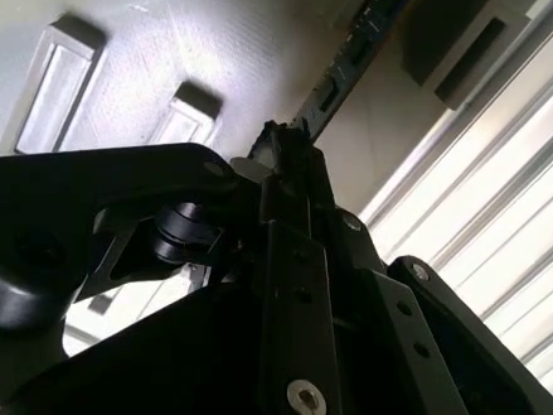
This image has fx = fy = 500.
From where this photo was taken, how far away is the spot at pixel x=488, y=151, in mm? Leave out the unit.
202
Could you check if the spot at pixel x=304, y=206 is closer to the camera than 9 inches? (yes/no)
Yes
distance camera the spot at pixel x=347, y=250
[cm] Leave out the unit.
10.9
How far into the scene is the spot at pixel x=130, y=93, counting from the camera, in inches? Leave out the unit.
7.2
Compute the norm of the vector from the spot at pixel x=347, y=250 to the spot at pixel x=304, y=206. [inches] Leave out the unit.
0.6
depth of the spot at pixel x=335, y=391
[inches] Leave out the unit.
2.7
